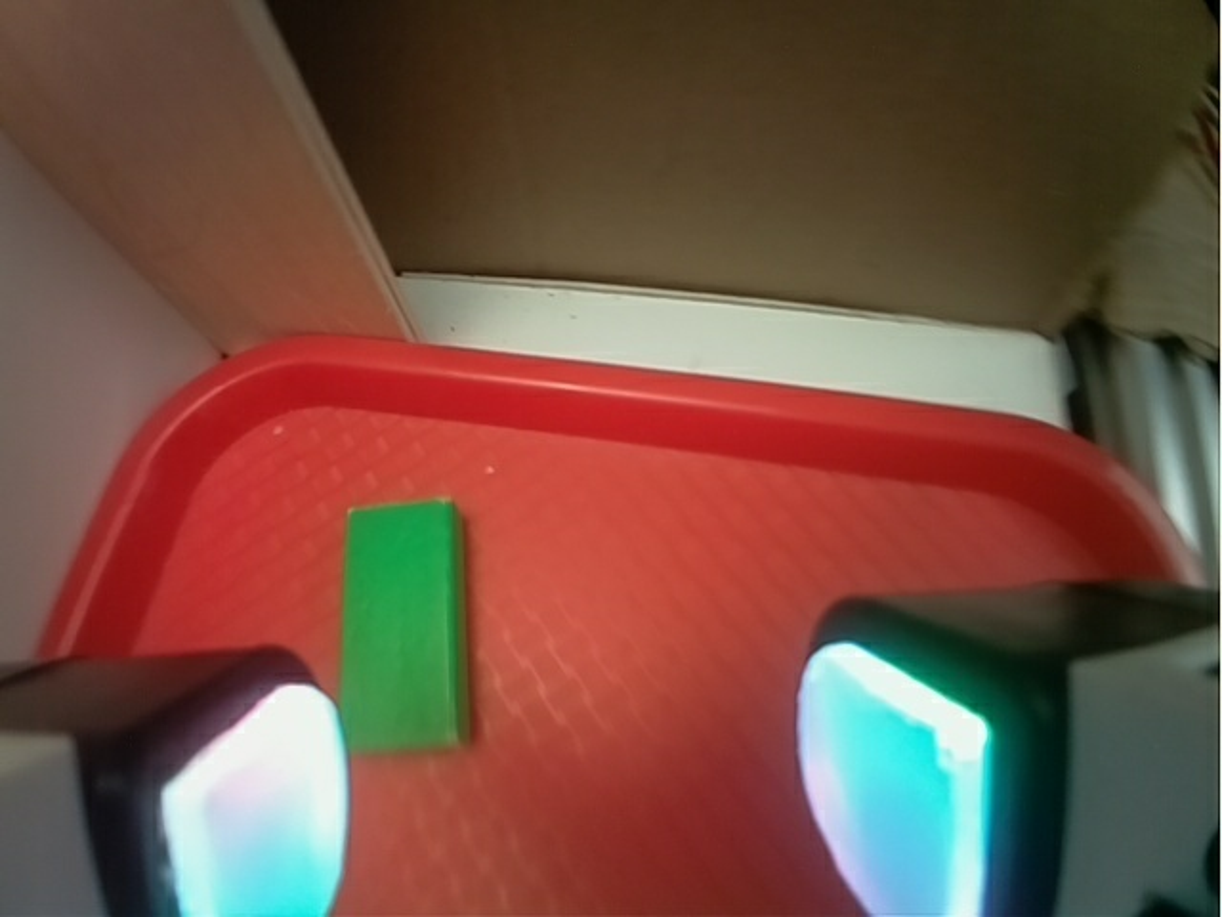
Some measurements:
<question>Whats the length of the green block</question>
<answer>Maybe 6.3 centimeters.</answer>
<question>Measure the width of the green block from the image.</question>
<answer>Close to 3.2 centimeters.</answer>
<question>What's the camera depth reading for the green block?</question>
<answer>Depth: 16.1 centimeters.</answer>
